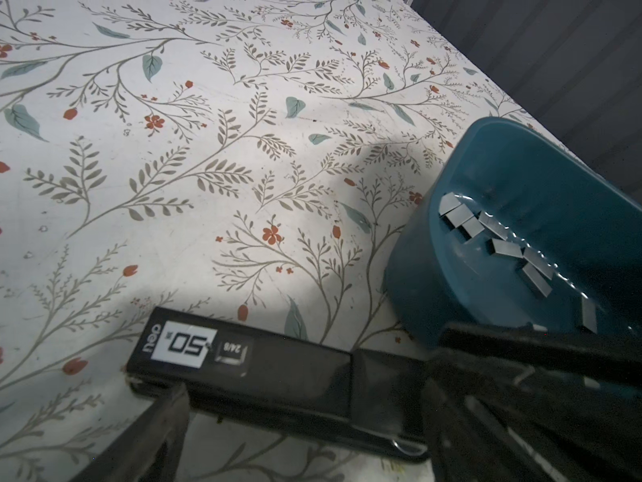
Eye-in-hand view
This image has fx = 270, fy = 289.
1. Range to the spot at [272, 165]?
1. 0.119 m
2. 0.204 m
2
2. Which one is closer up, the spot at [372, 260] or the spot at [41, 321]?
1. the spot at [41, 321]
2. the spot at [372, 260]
1
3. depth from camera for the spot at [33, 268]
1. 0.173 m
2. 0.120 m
2
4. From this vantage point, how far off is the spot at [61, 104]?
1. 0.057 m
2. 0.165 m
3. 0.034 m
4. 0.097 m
2
